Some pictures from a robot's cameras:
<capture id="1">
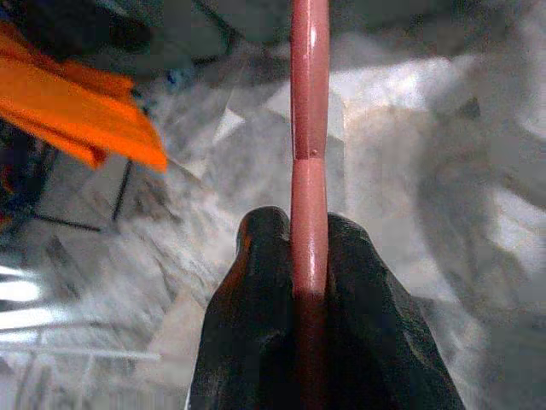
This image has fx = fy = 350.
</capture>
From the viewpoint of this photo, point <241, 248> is 7.5 centimeters away.
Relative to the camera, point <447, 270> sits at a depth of 71.4 centimeters.
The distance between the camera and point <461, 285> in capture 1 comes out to 69.4 centimeters.
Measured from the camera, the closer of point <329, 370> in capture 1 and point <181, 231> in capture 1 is point <329, 370> in capture 1.
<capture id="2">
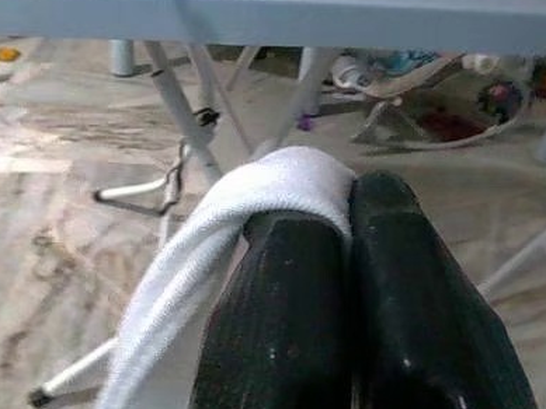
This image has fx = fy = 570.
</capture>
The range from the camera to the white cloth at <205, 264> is 8.5 centimeters.
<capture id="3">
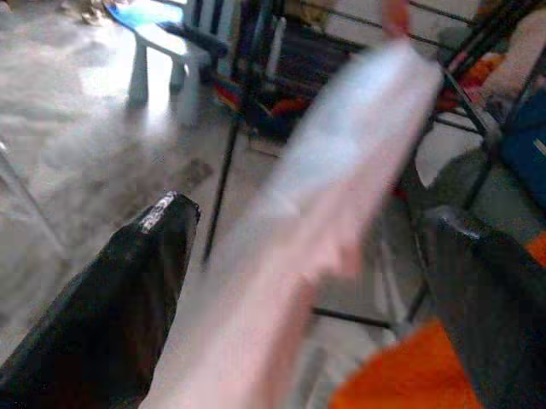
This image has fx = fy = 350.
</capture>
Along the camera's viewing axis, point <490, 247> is 7.2 centimeters out.
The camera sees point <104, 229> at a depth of 90.3 centimeters.
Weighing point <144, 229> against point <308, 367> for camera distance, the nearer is point <144, 229>.
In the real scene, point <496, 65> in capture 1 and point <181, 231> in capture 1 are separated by 98.1 centimeters, point to point.
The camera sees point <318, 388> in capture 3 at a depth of 77.3 centimeters.
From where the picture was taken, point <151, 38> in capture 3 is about 116.2 centimeters away.
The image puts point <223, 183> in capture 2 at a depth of 9.4 centimeters.
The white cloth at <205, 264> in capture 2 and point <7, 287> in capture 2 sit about 115.6 centimeters from each other.
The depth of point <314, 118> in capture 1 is 7.8 centimeters.
